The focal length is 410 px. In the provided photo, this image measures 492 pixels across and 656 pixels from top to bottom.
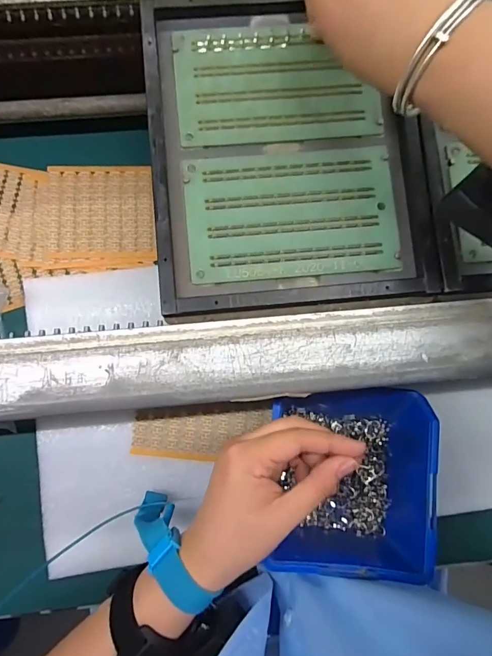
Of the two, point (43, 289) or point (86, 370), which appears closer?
point (86, 370)

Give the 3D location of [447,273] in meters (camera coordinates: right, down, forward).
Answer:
(0.129, -0.035, 0.266)

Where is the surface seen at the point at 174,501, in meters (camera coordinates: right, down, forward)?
(-0.060, 0.146, 0.336)

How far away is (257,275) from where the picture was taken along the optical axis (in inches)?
10.56

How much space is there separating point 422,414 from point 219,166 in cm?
23.1

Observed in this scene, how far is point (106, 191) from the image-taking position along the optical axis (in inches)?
14.82

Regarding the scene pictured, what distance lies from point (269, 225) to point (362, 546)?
0.259m

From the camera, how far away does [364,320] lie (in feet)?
0.864

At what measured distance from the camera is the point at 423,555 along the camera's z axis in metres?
0.285

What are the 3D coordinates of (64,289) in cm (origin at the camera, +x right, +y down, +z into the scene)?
(-16.1, -3.4, 35.5)

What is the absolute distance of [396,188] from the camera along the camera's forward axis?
28.1 centimetres

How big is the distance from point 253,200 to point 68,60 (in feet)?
0.670

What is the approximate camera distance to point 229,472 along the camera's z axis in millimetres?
235

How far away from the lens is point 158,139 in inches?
10.52

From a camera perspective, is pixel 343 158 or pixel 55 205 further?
pixel 55 205

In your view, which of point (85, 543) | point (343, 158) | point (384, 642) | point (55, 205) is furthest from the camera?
point (55, 205)

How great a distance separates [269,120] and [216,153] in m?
0.043

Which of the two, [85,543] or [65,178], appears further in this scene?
[65,178]

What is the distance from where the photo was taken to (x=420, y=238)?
27.3 centimetres

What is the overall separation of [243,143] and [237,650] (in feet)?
1.054

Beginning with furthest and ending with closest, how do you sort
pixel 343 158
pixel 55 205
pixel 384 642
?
pixel 55 205, pixel 343 158, pixel 384 642

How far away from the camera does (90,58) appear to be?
0.330m

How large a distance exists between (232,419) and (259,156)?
0.208 meters
